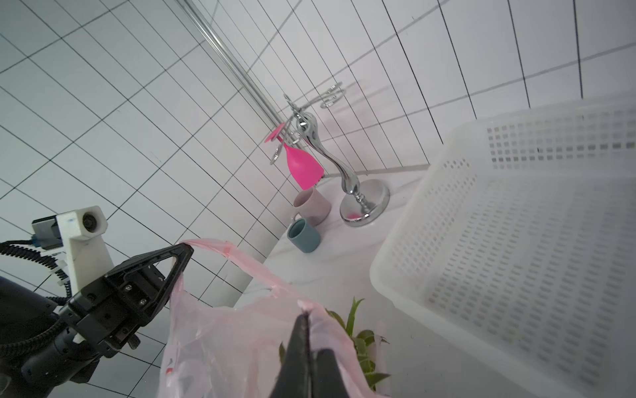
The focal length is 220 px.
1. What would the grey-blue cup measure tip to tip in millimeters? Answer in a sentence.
Taking its longest dimension, the grey-blue cup measures about 99 mm.
